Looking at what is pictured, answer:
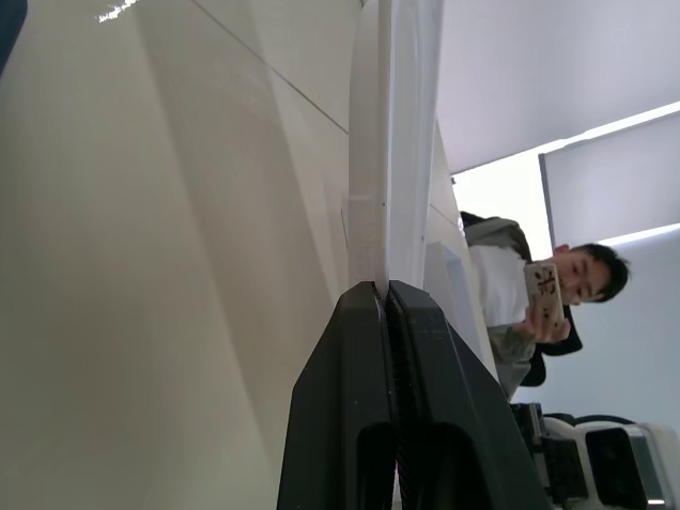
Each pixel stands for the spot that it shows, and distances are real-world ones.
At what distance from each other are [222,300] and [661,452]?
23.8 cm

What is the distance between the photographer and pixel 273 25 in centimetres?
27.8

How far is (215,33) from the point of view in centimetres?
21.6

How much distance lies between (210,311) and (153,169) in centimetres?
5.7

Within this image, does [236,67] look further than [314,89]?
No

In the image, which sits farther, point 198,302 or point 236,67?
point 236,67

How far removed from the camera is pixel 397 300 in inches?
3.27

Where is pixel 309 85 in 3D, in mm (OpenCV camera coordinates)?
(-22, -124, 307)

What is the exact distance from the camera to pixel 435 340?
0.07 m

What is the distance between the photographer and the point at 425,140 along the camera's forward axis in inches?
4.38

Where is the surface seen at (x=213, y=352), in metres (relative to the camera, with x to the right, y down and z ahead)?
(-0.047, 0.036, 0.157)

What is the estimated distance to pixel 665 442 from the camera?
21.9cm

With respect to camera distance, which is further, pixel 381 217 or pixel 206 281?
pixel 206 281

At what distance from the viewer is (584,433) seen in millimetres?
251

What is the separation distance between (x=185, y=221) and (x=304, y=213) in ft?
0.33

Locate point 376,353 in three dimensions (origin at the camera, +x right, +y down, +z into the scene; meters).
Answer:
(0.006, 0.016, 0.068)

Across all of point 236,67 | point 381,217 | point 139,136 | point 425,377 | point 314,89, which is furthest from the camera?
point 314,89

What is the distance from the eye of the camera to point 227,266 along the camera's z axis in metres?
0.18

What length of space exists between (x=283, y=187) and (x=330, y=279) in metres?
0.06

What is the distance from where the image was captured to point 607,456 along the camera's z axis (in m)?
0.23

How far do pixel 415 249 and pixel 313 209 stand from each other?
15.4 cm

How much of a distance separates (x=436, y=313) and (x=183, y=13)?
193mm

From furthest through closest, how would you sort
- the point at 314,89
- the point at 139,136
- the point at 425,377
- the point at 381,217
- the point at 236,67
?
the point at 314,89 → the point at 236,67 → the point at 139,136 → the point at 381,217 → the point at 425,377
